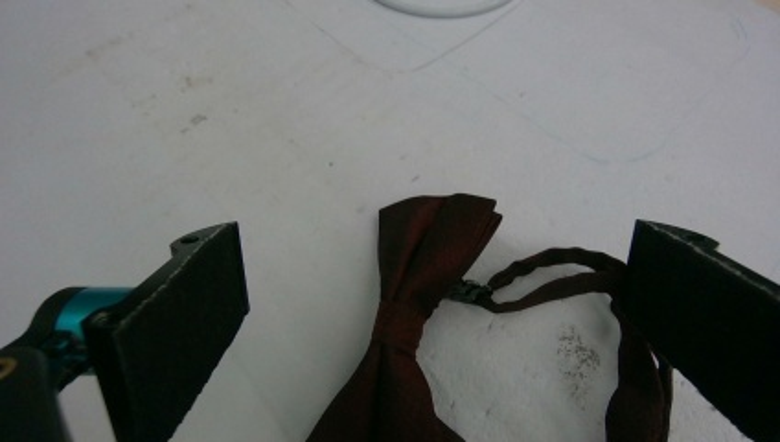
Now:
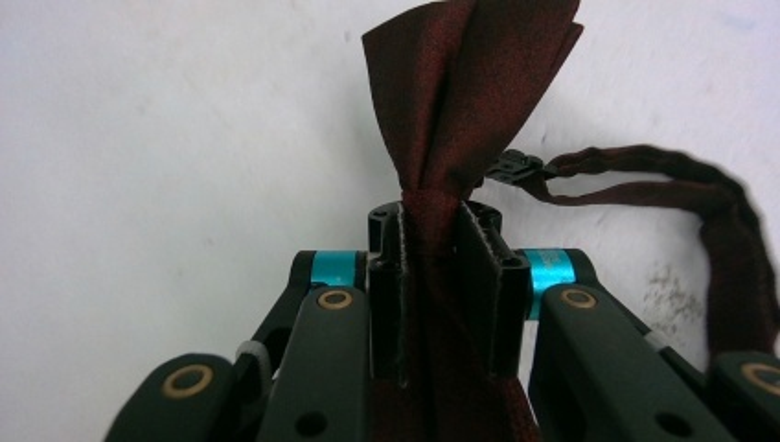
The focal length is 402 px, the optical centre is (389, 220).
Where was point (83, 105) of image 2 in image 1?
[119, 210]
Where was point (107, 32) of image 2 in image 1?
[146, 158]
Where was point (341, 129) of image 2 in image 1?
[324, 229]
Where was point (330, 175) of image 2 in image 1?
[314, 263]
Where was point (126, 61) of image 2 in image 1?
[158, 179]
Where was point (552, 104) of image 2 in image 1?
hidden
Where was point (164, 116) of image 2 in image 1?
[185, 219]
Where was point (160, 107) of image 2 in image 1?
[182, 212]
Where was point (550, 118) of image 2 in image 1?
hidden
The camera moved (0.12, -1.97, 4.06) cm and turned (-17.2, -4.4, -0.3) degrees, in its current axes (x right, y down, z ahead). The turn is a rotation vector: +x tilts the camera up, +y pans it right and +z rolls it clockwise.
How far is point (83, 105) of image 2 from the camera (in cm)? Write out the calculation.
Match in image 1: (119, 210)
Lens distortion: small
Corrected for the turn = (119, 210) rotated by (17.2, 4.4, 0.3) degrees = (149, 87)
Shift in x = 149 − 83 = 66 px
Pixels from centre = 149 − 389 = -240 px
Depth = (focal length × move right − pixels from centre × move ahead) ÷ shift = (402 × 0.12 − (-240) × 4.06) ÷ 66 = (48.24 − (-974.4)) ÷ 66 = 1022.64 ÷ 66 = 15.5 cm
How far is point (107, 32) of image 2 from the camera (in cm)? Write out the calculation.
Match in image 1: (146, 158)
Lens distortion: small
Corrected for the turn = (146, 158) rotated by (17.2, 4.4, 0.3) degrees = (166, 29)
Shift in x = 166 − 107 = 59 px
Pixels from centre = 166 − 389 = -223 px
Depth = (focal length × move right − pixels from centre × move ahead) ÷ shift = (402 × 0.12 − (-223) × 4.06) ÷ 59 = (48.24 − (-905.38)) ÷ 59 = 953.62 ÷ 59 = 16.2 cm
